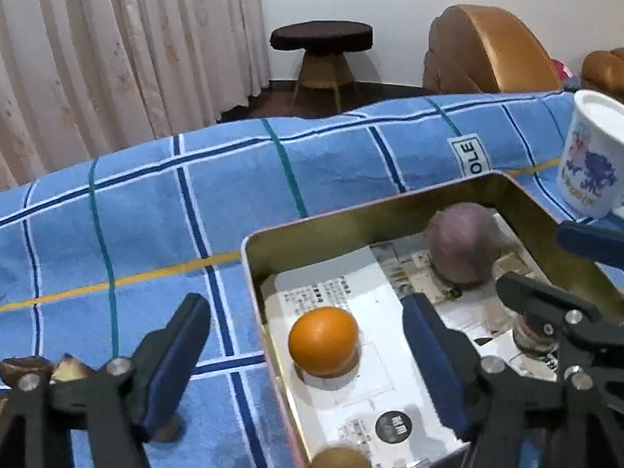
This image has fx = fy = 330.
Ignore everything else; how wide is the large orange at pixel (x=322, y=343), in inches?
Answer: 1.4 in
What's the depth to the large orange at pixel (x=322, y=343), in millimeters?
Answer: 154 mm
